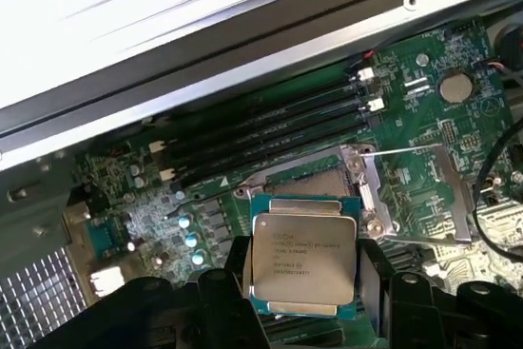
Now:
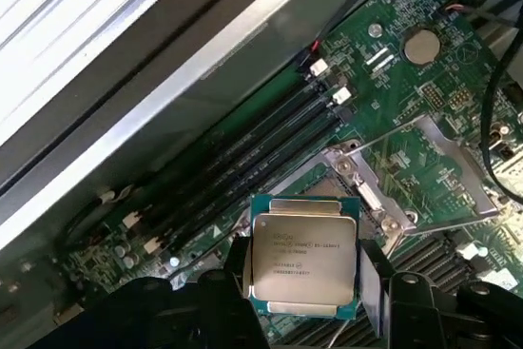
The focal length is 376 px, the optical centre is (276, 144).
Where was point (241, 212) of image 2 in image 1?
[251, 173]
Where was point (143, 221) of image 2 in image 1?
[164, 151]
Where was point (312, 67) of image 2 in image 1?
[360, 72]
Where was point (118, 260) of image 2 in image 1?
[129, 177]
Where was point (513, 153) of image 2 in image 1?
[497, 202]
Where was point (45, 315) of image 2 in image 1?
[61, 200]
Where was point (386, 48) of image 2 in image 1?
[426, 77]
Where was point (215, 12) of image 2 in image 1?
[348, 11]
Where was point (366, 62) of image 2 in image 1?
[405, 83]
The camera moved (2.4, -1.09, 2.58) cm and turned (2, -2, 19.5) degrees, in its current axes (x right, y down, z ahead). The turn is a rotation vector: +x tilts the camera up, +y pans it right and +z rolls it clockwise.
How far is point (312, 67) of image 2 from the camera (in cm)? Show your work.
In image 1: (360, 72)
Lens distortion: small
Without the rotation = (360, 72) rotated by (-2, 2, -19.5) degrees = (346, 59)
Disparity in x = 346 − 312 = 34 px
Pixels from centre = 346 − 276 = 70 px
Depth = (focal length × move right − pixels from centre × move ahead) ÷ disparity = (376 × 2.4 − 70 × 2.58) ÷ 34 = (902.4 − 180.6) ÷ 34 = 721.8 ÷ 34 = 21.2 cm
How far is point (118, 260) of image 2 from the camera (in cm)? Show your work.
In image 1: (129, 177)
Lens distortion: small
Without the rotation = (129, 177) rotated by (-2, 2, -19.5) degrees = (164, 234)
Disparity in x = 164 − 118 = 46 px
Pixels from centre = 164 − 276 = -112 px
Depth = (focal length × move right − pixels from centre × move ahead) ÷ disparity = (376 × 2.4 − (-112) × 2.58) ÷ 46 = (902.4 − (-288.96)) ÷ 46 = 1191.36 ÷ 46 = 25.9 cm
